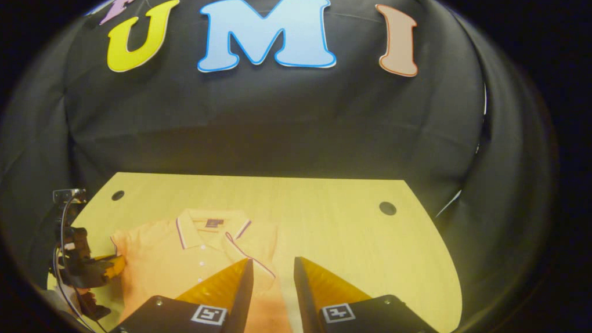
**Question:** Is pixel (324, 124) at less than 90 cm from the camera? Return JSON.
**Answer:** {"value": true}

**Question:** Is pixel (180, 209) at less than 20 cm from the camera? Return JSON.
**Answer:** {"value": false}

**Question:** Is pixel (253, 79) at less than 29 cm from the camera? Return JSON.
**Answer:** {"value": false}

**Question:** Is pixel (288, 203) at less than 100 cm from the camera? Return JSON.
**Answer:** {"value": true}

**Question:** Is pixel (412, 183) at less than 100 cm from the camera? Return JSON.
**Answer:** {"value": true}

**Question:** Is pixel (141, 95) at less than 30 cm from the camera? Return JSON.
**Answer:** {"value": false}

